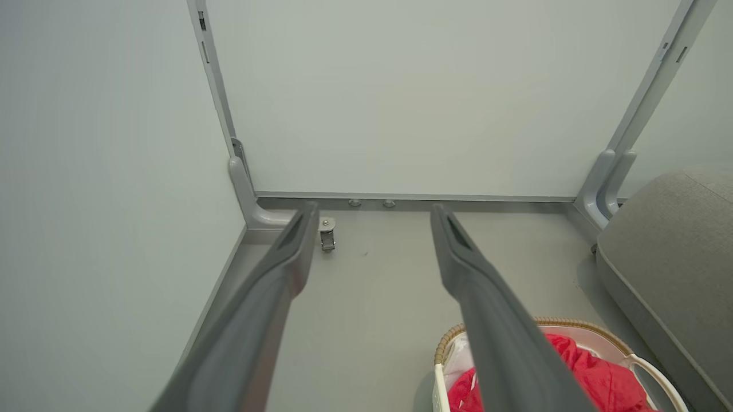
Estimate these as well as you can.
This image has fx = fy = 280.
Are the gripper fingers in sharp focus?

No, the gripper fingers look blurry.

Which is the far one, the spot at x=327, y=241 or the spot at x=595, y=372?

The spot at x=327, y=241

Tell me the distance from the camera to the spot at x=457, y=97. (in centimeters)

59.0 cm

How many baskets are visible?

There is one basket.

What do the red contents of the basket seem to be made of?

Fabric

